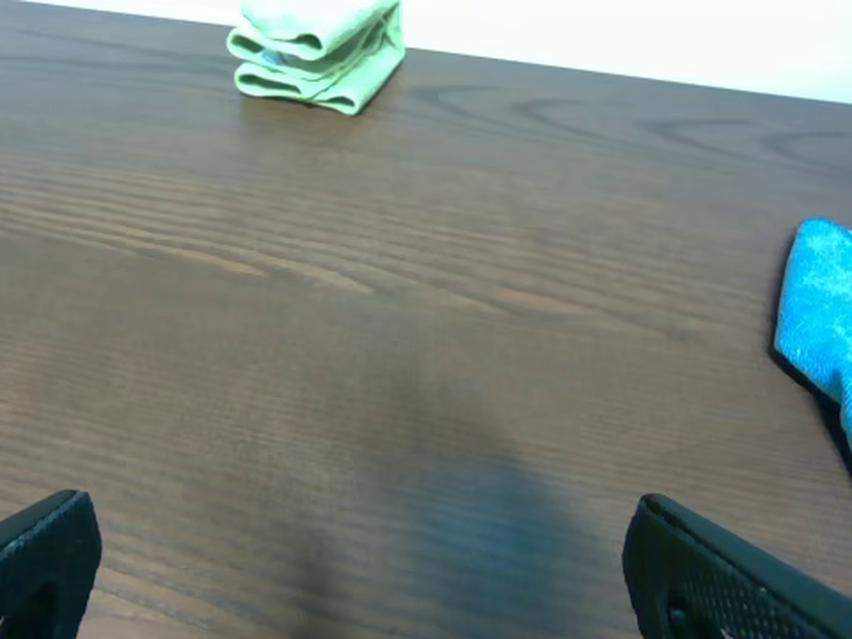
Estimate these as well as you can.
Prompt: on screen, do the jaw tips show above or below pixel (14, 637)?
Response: Above.

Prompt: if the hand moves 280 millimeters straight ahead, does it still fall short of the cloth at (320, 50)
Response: Yes.

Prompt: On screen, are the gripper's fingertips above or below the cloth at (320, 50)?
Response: Below.

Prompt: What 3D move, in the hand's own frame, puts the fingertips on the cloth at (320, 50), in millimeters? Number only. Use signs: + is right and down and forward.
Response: [-28, -64, 401]

